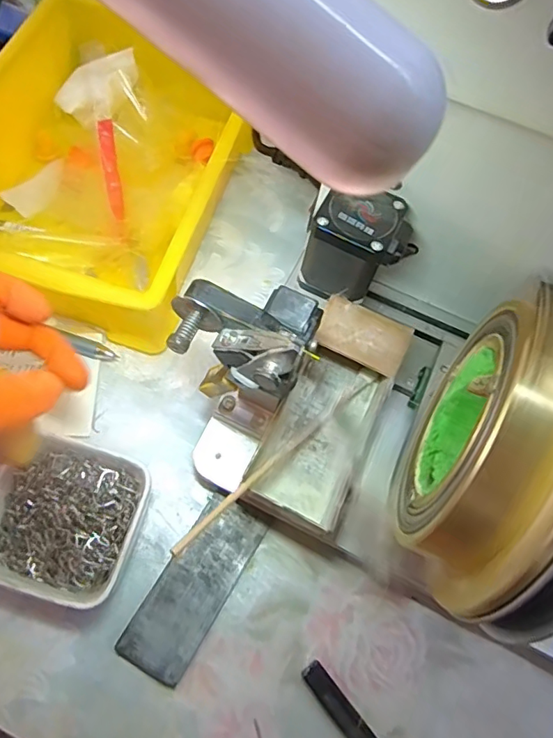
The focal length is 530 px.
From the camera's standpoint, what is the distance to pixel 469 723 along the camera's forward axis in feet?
0.958

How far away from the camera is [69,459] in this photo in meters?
0.297

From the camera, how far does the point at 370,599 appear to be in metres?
0.307

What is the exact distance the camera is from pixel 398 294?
1.126 feet

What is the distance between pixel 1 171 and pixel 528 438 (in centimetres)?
37.9

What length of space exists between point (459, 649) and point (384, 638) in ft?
0.137

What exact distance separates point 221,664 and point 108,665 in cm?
6.0

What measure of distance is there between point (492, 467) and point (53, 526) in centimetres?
22.9

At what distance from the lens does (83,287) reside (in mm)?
289

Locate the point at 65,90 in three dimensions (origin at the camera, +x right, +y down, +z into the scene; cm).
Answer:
(-16.5, -21.9, 40.4)

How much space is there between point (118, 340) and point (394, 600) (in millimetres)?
233

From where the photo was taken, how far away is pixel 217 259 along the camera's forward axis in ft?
1.276

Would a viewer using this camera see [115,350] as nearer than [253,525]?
No

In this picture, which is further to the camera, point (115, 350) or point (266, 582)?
point (115, 350)

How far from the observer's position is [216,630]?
0.962 ft

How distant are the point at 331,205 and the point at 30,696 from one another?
29.9cm

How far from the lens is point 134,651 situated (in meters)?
0.281

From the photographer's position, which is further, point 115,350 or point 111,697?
point 115,350

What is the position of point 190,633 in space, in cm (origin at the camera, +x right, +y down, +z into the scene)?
(-4.7, 14.2, 28.8)

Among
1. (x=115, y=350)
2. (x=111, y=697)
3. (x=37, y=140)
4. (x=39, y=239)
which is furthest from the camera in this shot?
(x=37, y=140)

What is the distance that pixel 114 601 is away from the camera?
0.294 meters

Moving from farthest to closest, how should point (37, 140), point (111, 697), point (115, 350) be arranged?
point (37, 140) → point (115, 350) → point (111, 697)

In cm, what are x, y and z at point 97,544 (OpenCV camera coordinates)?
(-9.6, 9.4, 28.3)
